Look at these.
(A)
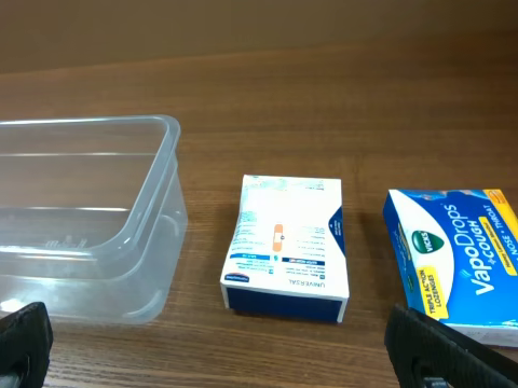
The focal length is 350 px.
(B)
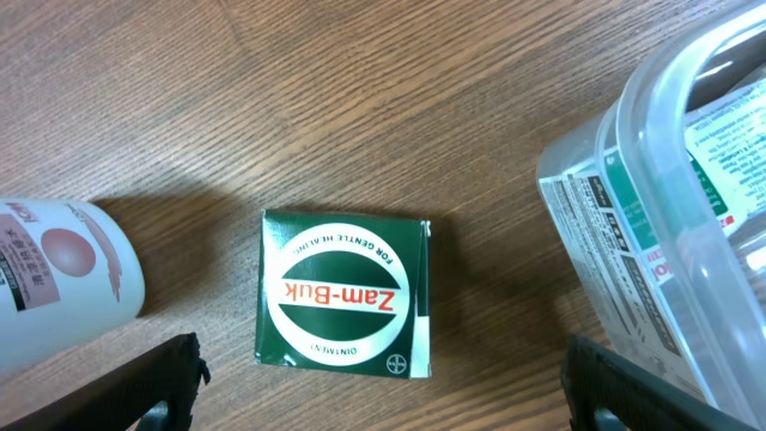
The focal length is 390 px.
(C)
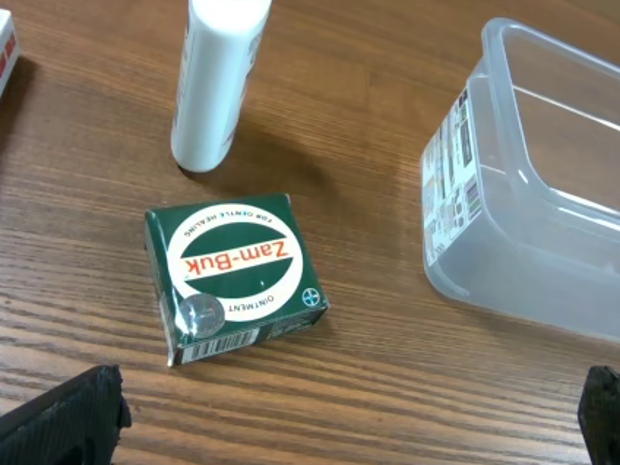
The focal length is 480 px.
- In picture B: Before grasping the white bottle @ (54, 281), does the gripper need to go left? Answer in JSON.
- {"result": true}
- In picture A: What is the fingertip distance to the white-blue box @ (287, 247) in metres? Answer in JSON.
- {"result_m": 0.15}
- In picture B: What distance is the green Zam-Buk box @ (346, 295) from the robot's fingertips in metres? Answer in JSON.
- {"result_m": 0.06}
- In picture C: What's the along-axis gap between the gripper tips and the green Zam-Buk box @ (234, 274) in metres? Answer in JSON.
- {"result_m": 0.09}
